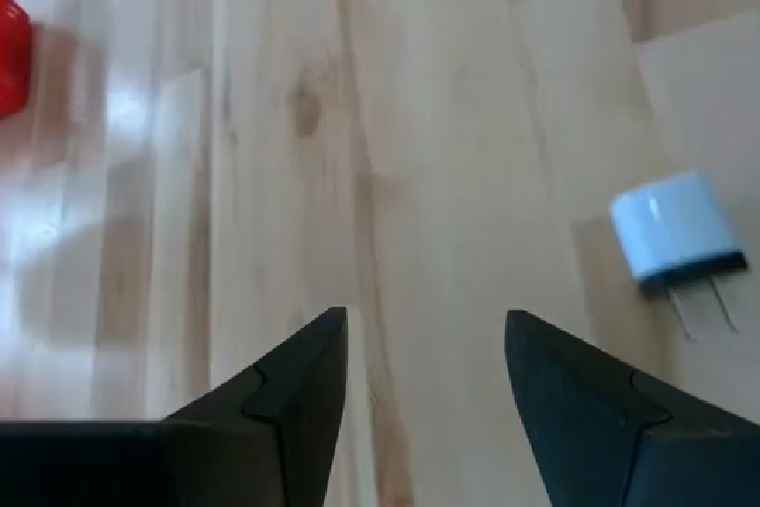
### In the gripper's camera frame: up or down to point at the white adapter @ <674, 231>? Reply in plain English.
To aim directly at the white adapter @ <674, 231>, the end effector must shift, in its own camera frame, up.

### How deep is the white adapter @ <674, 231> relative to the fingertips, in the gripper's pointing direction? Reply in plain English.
The approach-axis offset between the TCP and the white adapter @ <674, 231> is 1.6 inches.

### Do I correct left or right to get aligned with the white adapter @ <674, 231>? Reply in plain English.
With the gripper as reference, the white adapter @ <674, 231> sits to the right.

